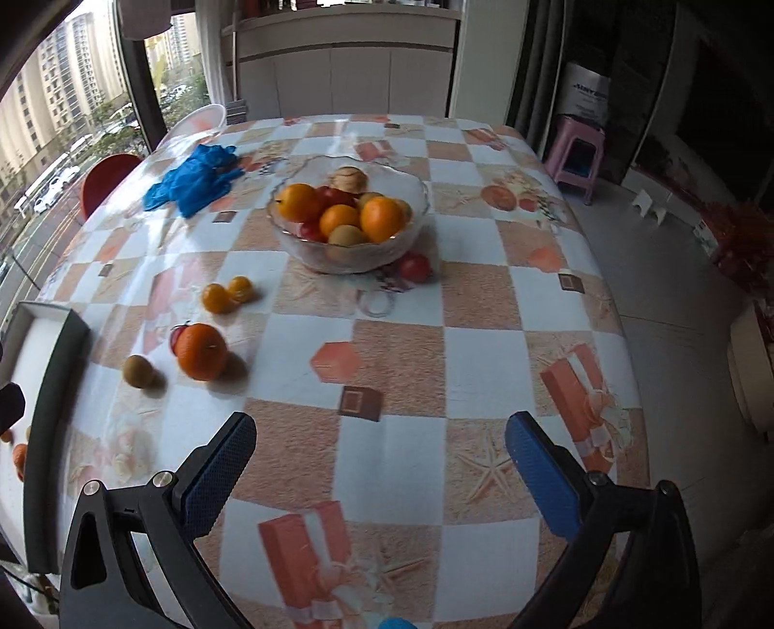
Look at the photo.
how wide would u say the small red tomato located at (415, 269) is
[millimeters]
Roughly 24 mm
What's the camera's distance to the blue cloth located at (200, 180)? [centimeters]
Roughly 27.4 cm
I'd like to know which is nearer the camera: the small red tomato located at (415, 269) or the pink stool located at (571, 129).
The small red tomato
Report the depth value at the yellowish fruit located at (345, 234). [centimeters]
Roughly 19.2 cm
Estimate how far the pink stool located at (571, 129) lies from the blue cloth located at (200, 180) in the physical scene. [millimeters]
Roughly 1558 mm
